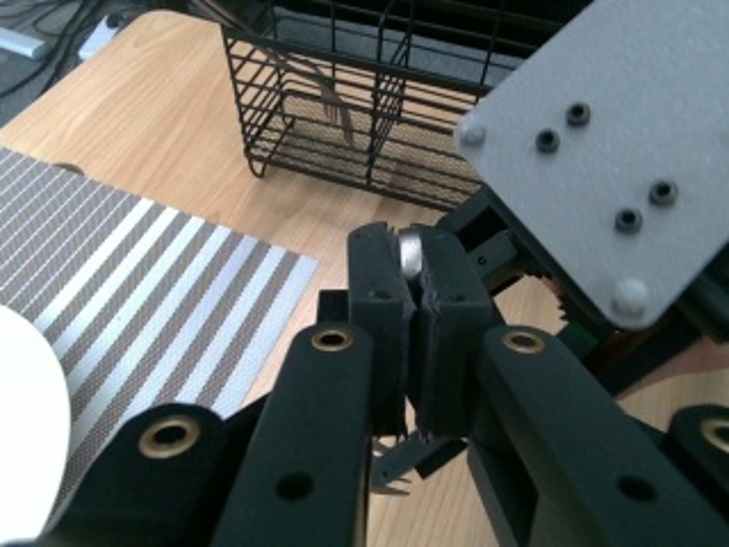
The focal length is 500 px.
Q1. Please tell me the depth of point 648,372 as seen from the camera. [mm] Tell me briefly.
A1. The camera sees point 648,372 at a depth of 137 millimeters.

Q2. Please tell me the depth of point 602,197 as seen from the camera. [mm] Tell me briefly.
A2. The camera sees point 602,197 at a depth of 106 millimeters.

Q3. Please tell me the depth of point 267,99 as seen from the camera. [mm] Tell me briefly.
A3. The camera sees point 267,99 at a depth of 399 millimeters.

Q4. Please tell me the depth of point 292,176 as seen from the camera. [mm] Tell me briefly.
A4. The camera sees point 292,176 at a depth of 396 millimeters.

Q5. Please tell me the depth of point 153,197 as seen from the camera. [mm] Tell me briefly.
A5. The camera sees point 153,197 at a depth of 379 millimeters.

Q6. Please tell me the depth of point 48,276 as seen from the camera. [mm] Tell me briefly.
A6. The camera sees point 48,276 at a depth of 337 millimeters.

